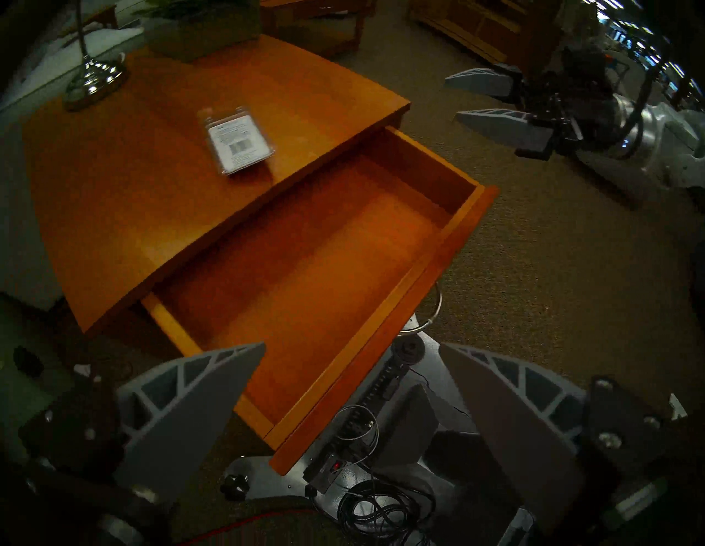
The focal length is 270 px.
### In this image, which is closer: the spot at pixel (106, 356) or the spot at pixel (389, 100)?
spot at pixel (389, 100)

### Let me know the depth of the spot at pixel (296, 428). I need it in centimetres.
22

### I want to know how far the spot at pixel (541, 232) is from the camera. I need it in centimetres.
122

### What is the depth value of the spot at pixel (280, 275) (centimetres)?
37

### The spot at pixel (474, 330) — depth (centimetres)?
93

